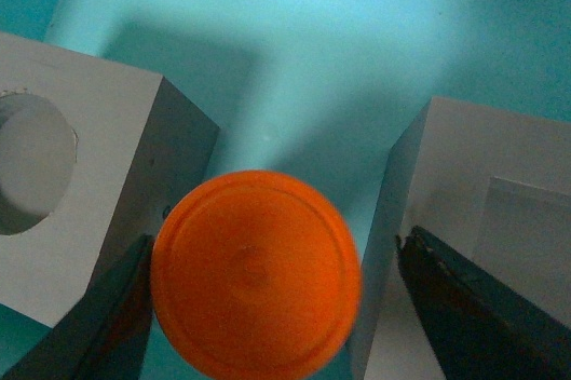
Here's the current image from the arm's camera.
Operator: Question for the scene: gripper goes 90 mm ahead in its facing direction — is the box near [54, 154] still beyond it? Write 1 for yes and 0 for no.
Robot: 0
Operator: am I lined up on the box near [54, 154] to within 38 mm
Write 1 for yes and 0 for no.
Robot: 0
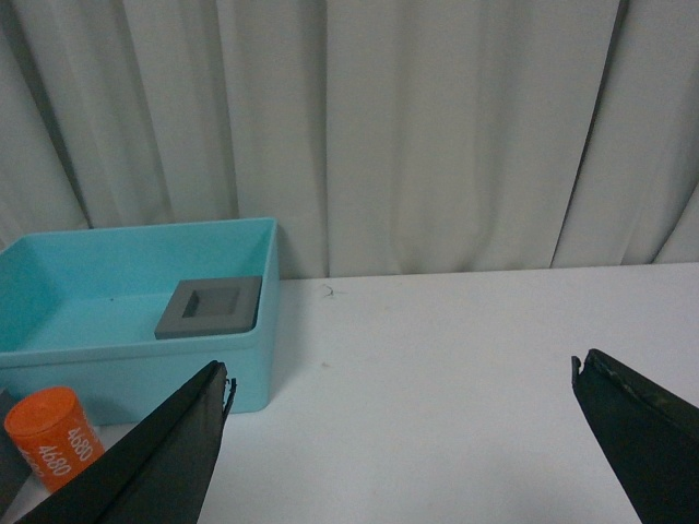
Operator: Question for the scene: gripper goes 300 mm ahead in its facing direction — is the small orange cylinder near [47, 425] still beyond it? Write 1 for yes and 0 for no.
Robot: 0
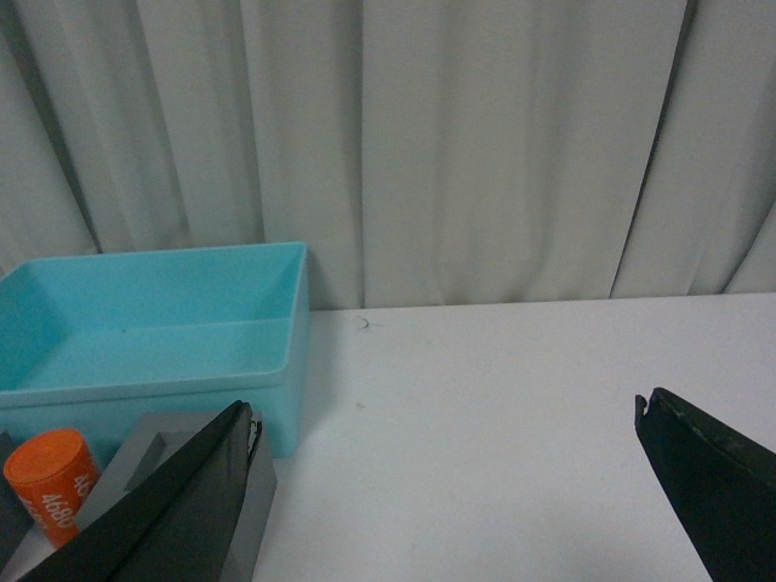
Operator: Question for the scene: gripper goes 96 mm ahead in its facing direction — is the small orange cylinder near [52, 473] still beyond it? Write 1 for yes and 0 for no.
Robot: 1
